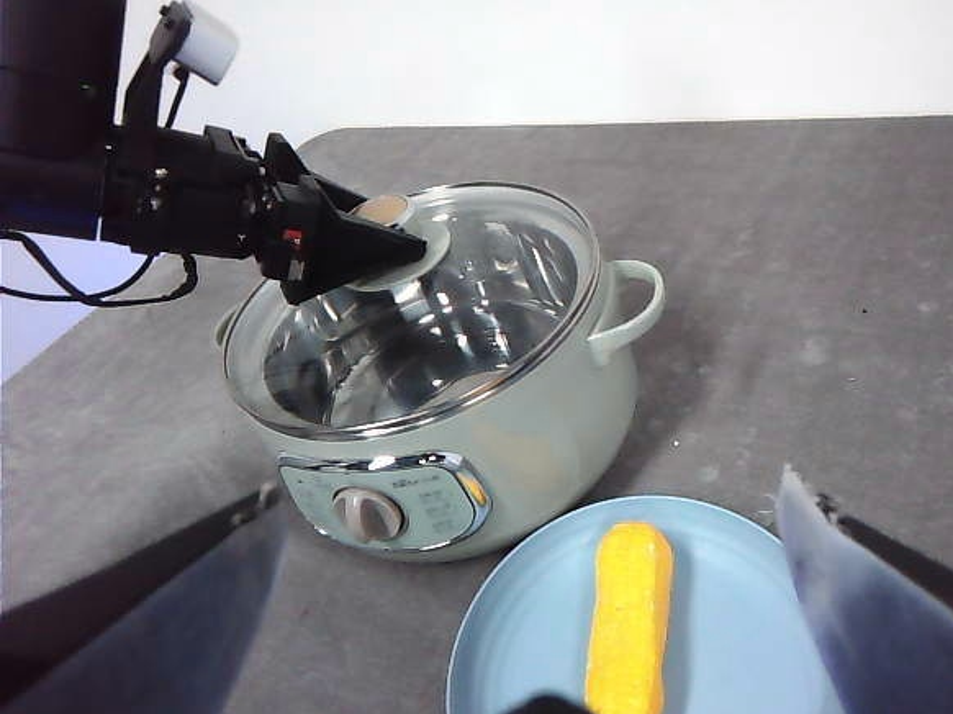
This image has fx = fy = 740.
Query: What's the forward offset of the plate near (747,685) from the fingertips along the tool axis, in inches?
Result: 6.5
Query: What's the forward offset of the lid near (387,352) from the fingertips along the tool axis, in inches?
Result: 16.1
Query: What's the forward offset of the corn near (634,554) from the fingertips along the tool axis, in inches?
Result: 8.4
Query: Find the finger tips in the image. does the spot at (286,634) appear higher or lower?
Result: lower
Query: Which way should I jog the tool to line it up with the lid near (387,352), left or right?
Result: left
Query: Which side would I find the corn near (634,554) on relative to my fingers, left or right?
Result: right
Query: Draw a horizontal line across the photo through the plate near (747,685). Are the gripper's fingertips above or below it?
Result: above
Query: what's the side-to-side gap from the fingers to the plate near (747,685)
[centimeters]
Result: right: 10.3
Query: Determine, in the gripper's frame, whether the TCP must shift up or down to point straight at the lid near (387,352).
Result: down
